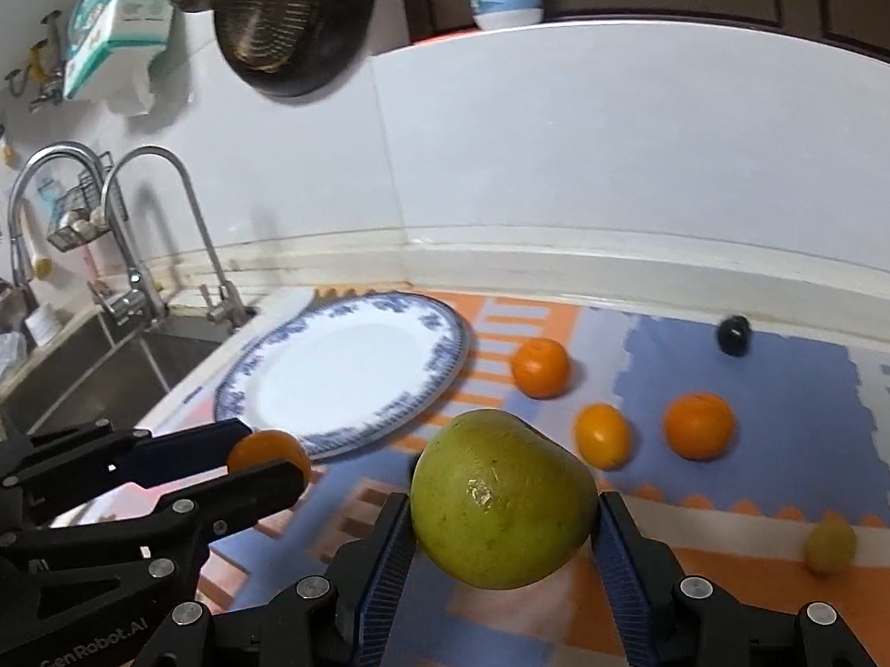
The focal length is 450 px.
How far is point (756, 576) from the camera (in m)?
0.17
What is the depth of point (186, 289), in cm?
60.9
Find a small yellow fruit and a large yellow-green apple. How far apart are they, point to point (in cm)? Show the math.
Small yellow fruit: pixel (831, 545), depth ≈ 15.7 cm
Large yellow-green apple: pixel (502, 506), depth ≈ 9.5 cm
Offset in the image plane ≈ 16.2 cm
Depth offset = 15.7 − 9.5 = 6.2 cm
Distance = √(offset in the image plane² + depth offset²) = √(16.2² + 6.2²) = 17.3 cm
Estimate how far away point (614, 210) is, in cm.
35.1
